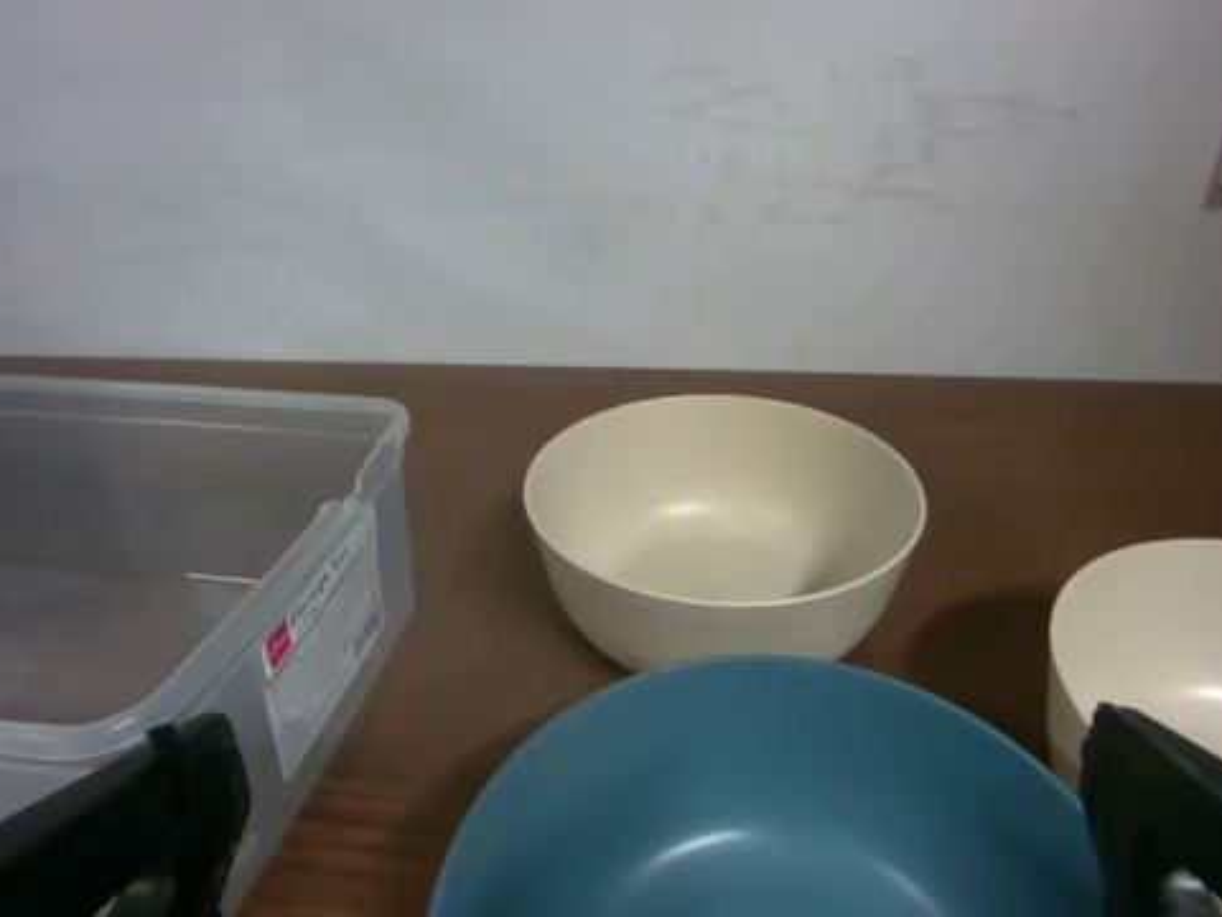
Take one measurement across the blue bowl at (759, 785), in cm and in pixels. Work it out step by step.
True span ~ 15.2 cm
Edge pixels: (487, 787), (1062, 787)
Apparent span = 1062 - 487 = 575 px
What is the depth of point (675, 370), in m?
0.635
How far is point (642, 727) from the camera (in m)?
0.252
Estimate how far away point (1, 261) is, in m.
0.628
